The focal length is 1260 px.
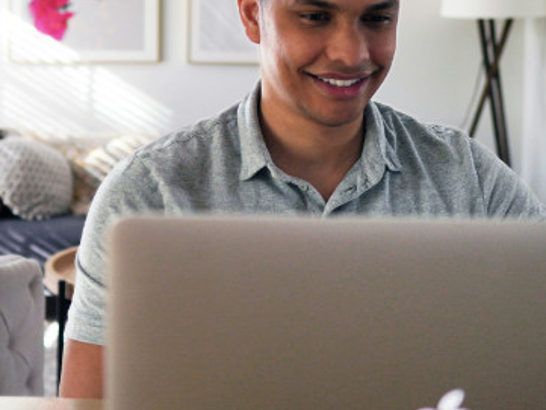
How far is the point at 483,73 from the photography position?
19.3 ft

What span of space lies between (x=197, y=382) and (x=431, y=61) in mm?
5107

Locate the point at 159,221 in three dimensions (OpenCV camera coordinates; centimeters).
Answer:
(-8, 1, 84)

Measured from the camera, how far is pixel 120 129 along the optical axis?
19.1 feet

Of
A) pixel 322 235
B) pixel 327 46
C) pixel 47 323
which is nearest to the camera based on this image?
pixel 322 235

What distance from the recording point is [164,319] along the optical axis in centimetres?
86

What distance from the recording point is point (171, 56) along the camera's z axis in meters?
5.76

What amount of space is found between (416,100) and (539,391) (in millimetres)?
5073

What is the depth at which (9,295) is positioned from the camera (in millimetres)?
2373

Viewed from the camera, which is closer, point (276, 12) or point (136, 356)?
point (136, 356)

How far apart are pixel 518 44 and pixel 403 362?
519 cm

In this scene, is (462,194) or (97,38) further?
(97,38)

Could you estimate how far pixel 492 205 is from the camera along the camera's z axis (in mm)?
1573

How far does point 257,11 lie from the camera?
1.56 meters

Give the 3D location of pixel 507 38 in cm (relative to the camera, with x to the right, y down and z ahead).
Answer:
(107, -76, 586)

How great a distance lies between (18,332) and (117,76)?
3450 mm

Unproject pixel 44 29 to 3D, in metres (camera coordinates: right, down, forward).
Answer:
(-1.04, -0.80, 5.71)

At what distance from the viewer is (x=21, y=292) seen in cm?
241

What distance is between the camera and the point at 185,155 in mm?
1501

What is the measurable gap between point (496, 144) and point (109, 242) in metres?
5.11

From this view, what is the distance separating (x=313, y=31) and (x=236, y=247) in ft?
2.06

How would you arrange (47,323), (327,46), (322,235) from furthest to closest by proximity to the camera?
(47,323) > (327,46) > (322,235)
